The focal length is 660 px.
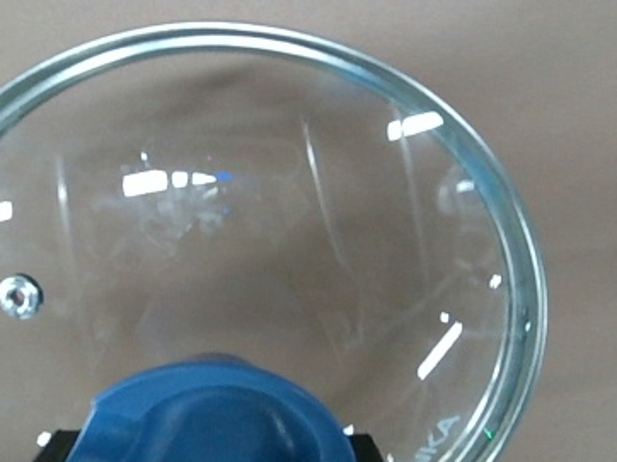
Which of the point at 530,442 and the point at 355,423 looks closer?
the point at 355,423

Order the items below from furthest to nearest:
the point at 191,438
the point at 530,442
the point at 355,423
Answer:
the point at 530,442 → the point at 355,423 → the point at 191,438

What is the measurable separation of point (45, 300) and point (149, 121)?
8.6cm

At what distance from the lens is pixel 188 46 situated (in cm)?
16.5

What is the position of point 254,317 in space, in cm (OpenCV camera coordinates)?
(-2.3, 3.6, 27.7)

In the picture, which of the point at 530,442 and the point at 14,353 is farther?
the point at 530,442

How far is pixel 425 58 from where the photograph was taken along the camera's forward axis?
0.851 ft

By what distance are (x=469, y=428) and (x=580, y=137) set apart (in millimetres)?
136

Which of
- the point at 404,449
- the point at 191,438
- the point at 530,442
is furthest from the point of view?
the point at 530,442

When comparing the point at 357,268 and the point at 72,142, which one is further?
the point at 357,268

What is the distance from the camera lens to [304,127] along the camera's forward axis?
25.4 cm

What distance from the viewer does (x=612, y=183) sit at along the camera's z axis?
0.281 m

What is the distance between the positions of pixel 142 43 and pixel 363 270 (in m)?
0.140

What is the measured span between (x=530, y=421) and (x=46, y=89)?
0.269 meters

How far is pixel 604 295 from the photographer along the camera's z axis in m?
0.300

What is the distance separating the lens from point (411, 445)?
271 millimetres

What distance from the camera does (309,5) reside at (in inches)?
9.85

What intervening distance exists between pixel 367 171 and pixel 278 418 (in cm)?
14.2

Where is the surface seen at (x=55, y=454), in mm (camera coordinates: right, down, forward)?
(-55, 49, 141)

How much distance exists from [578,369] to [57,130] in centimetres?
25.0

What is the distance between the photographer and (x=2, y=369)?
0.893 feet

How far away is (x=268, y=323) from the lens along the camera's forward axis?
0.277 m

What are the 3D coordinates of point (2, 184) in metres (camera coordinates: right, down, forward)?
(-0.118, -0.018, 0.245)
